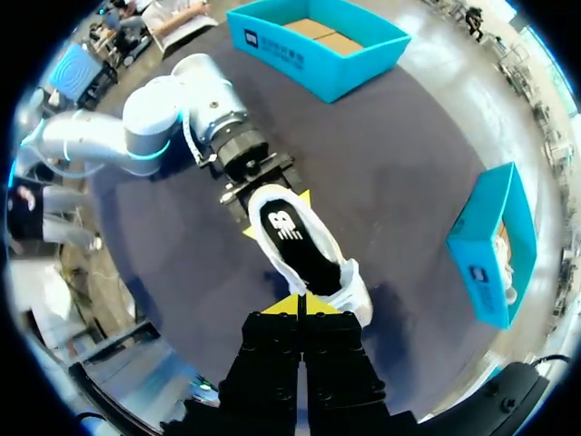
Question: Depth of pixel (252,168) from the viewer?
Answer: roughly 24.9 centimeters

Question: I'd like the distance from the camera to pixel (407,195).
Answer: roughly 35.4 centimeters

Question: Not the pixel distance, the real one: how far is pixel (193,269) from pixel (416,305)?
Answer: roughly 47.5 centimeters

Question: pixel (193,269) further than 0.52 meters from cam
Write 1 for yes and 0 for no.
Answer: 0

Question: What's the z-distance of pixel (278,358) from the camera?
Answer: roughly 6.3 centimeters

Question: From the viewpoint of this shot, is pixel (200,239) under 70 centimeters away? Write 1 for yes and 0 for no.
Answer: 1

